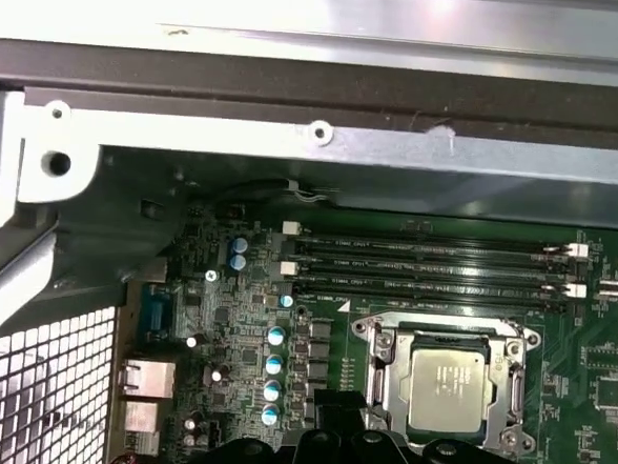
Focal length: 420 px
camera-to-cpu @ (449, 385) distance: 215 mm
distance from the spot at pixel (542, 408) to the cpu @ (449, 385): 57 mm
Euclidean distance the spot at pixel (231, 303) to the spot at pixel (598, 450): 213 mm
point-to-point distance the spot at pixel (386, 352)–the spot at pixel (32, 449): 157 mm
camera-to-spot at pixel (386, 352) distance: 220 mm
